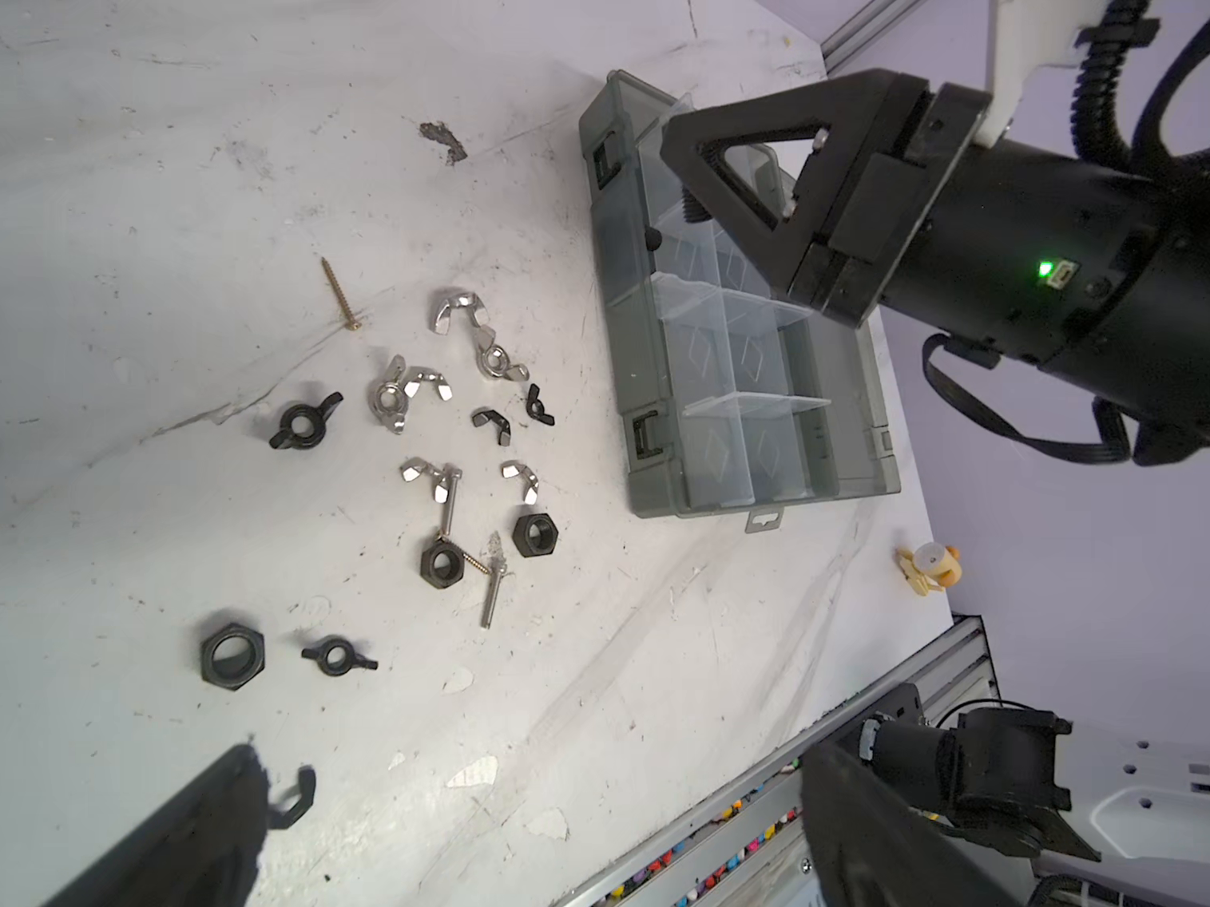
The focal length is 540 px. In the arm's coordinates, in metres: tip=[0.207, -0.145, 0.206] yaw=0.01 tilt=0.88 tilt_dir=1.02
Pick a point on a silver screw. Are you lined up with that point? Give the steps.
Silver screw: pixel (494, 584)
Spot straight below the gripper: (312, 681)
Gap right in the image ≈ 0.093 m
Gap up in the image ≈ 0.044 m
Image right, in the arm's axes = (cos(yaw), sin(yaw)) = (cos(0.01), sin(0.01)) = (1.000, 0.010)
Image up, in the arm's axes = (-sin(yaw), cos(yaw)) = (-0.010, 1.000)
Move = gap right · image right + gap up · image up = 0.093 · (1.000, 0.010) + 0.044 · (-0.010, 1.000) = (0.093, 0.045) m
Goal = tip + move = (0.207, -0.145) + (0.093, 0.045) = (0.300, -0.100) m
Distance to move = √(0.093² + 0.045²) = 0.103 m
Lined up (within 0.02 m)? 0.103 ≥ 0.02, so no
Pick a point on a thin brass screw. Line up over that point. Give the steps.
Thin brass screw: pixel (339, 294)
Spot straight below the gripper: (312, 681)
Gap right in the image ≈ -0.004 m
Gap up in the image ≈ 0.184 m
Image right, in the arm's axes = (cos(yaw), sin(yaw)) = (cos(0.01), sin(0.01)) = (1.000, 0.010)
Image up, in the arm's axes = (-sin(yaw), cos(yaw)) = (-0.010, 1.000)
Move = gap right · image right + gap up · image up = -0.004 · (1.000, 0.010) + 0.184 · (-0.010, 1.000) = (-0.006, 0.184) m
Goal = tip + move = (0.207, -0.145) + (-0.006, 0.184) = (0.201, 0.039) m
Distance to move = √((-0.006)² + 0.184²) = 0.184 m
Lined up to begin with (within 0.02 m)? 0.184 ≥ 0.02, so no
